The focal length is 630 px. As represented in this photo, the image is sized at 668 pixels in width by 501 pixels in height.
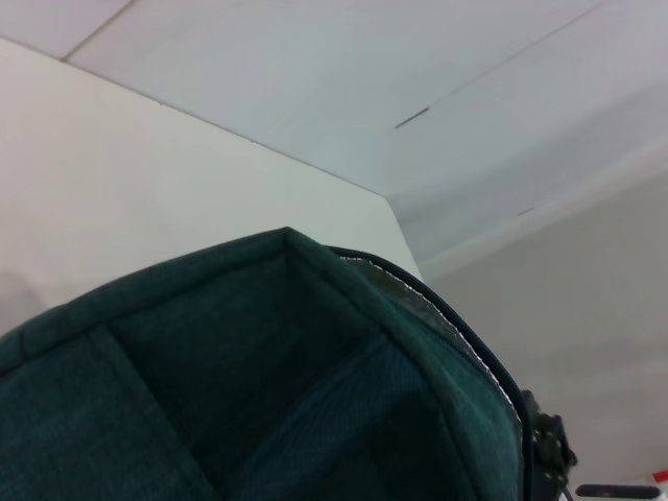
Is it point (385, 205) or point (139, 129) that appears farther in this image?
point (385, 205)

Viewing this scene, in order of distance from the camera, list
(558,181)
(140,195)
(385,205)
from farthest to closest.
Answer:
(558,181)
(385,205)
(140,195)

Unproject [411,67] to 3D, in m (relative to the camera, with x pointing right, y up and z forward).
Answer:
(0.079, 0.174, 0.597)

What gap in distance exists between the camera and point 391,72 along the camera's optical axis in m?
0.593

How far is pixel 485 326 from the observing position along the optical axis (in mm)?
1605

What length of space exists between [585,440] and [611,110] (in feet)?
3.019

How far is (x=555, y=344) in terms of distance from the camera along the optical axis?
5.071 feet

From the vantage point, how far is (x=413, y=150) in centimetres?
80.1

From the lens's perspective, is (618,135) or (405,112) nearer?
(405,112)

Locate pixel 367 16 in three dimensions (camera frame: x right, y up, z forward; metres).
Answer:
(0.031, 0.185, 0.497)

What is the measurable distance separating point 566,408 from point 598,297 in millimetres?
279

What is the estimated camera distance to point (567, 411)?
60.69 inches

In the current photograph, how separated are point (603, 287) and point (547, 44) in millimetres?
992

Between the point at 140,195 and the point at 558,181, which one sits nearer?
the point at 140,195

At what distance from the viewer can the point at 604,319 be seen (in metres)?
1.503

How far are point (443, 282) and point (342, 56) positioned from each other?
3.812 feet

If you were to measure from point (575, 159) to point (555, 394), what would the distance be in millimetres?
694

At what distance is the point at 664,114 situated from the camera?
1.026 m

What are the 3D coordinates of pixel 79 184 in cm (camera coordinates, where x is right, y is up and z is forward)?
(-15.2, 4.3, 39.3)

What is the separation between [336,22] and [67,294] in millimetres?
286

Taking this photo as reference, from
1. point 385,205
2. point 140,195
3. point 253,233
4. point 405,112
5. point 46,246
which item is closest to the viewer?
point 46,246

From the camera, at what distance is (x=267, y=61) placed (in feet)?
1.663

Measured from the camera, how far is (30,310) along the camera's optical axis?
32.4 centimetres
